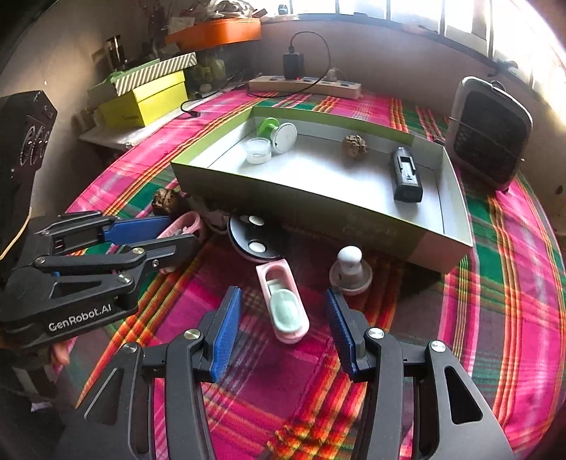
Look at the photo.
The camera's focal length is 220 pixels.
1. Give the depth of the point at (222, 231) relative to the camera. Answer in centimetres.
16.0 centimetres
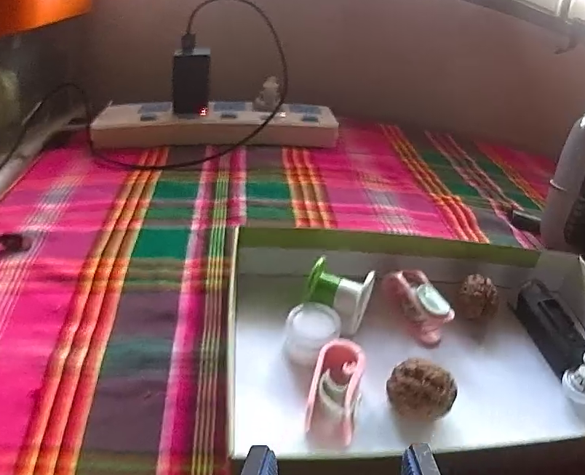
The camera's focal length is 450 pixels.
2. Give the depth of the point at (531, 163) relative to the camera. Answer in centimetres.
56.1 centimetres
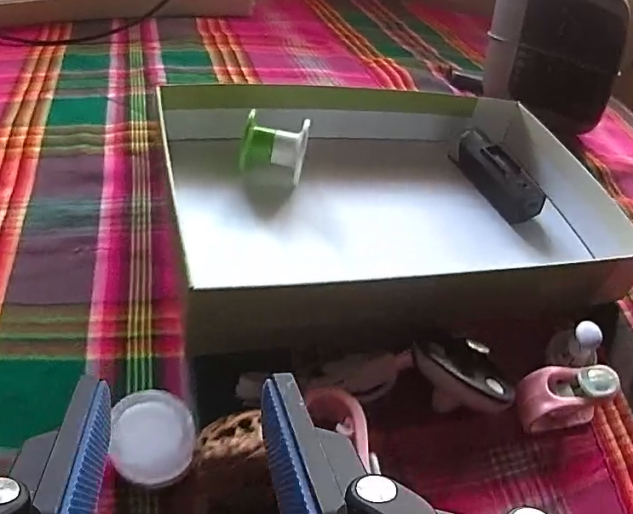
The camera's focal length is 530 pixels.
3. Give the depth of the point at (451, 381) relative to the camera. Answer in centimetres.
17.6 centimetres
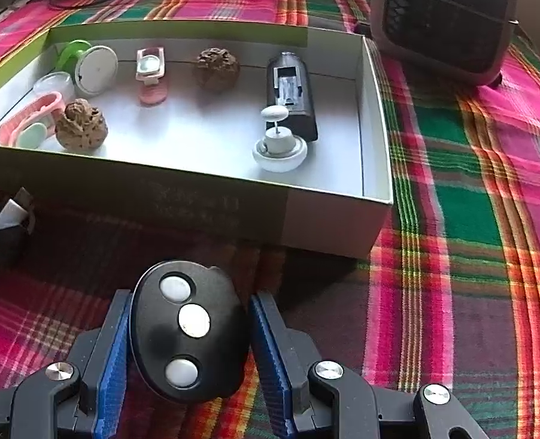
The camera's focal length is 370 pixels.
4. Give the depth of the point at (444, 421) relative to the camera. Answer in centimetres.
6.6 centimetres
